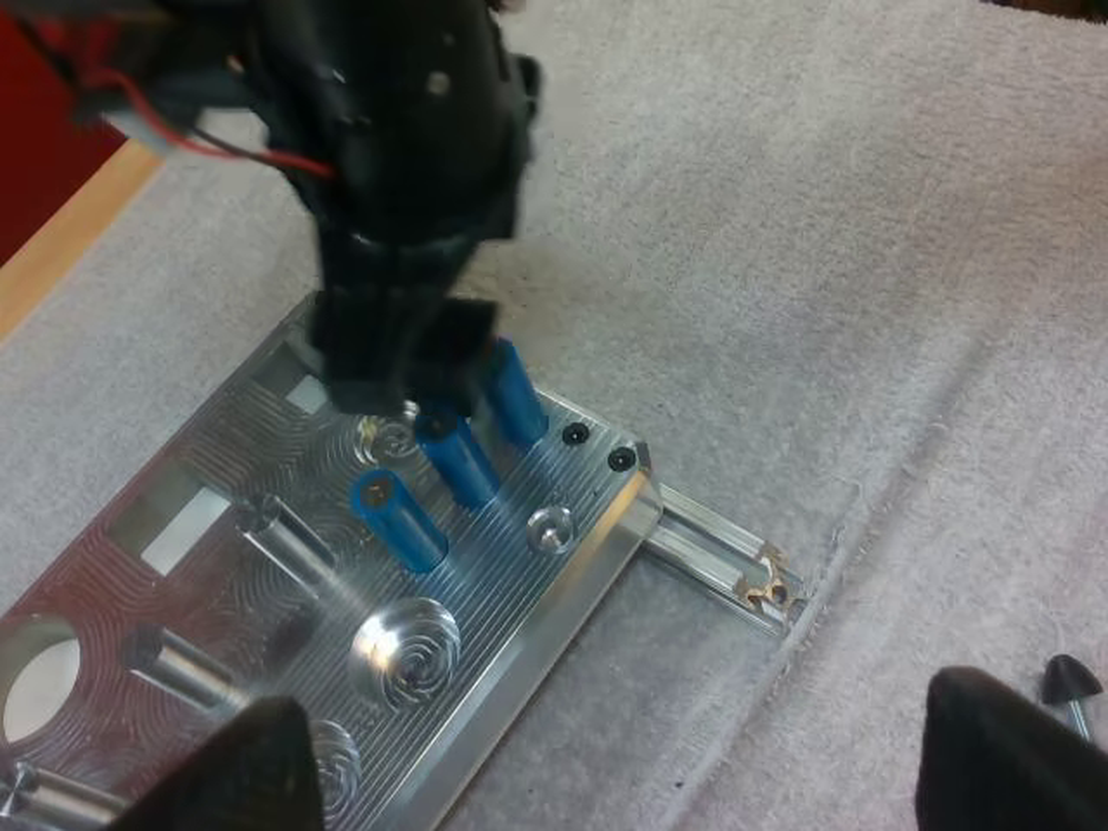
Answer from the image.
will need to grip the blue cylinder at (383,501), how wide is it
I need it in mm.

17 millimeters

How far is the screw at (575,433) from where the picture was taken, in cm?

39.9 centimeters

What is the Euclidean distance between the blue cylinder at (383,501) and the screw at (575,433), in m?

0.085 meters

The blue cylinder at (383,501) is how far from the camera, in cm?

34.6 centimeters

